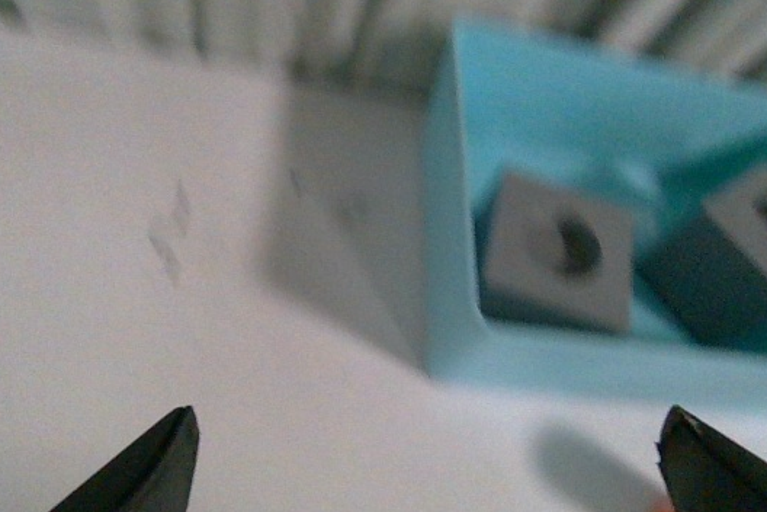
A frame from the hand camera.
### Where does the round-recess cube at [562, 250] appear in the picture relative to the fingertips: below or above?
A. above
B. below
A

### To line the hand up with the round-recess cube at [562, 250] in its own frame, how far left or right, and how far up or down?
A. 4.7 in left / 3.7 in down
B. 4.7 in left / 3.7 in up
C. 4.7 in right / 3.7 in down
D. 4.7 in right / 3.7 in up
C

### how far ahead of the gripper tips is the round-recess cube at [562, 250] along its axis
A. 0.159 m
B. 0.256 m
B

